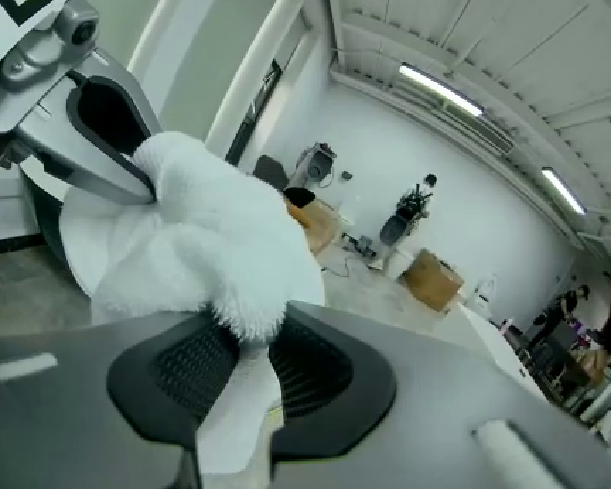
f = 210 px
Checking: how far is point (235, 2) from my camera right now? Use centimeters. roughly 83.0 cm
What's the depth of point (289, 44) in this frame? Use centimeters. roughly 176.6 cm
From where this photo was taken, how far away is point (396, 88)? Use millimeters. roughly 2763 mm
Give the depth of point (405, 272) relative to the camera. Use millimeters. roughly 3799 mm
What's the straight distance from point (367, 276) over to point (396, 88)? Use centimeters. roughly 287.3 cm
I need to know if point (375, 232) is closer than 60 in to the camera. no
